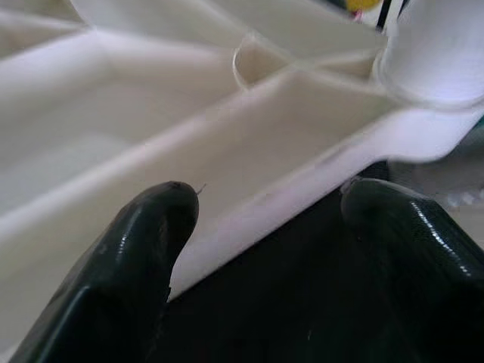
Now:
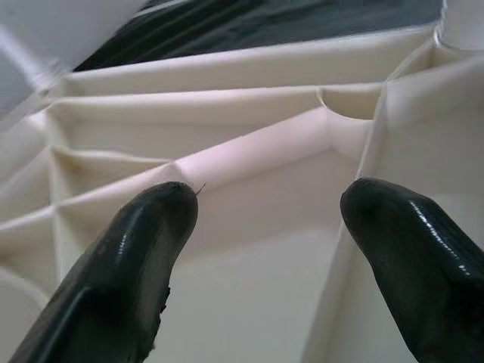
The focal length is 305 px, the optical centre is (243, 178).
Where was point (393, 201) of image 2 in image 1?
on the gripper
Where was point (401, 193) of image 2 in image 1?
on the gripper
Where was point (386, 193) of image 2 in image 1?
on the gripper
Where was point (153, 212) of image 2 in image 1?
on the gripper
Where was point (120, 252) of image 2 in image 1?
on the gripper
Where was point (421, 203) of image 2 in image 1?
on the gripper
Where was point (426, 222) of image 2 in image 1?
on the gripper
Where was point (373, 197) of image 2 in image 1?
on the gripper
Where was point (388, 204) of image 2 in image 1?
on the gripper
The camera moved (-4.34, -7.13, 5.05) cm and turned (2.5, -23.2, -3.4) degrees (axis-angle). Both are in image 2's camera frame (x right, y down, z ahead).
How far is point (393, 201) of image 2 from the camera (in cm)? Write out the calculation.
Match in image 1: it moves with the camera, so can't triangulate
Depth ≈ 7.5 cm
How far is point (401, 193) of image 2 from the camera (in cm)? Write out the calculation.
Match in image 1: it moves with the camera, so can't triangulate
Depth ≈ 7.6 cm
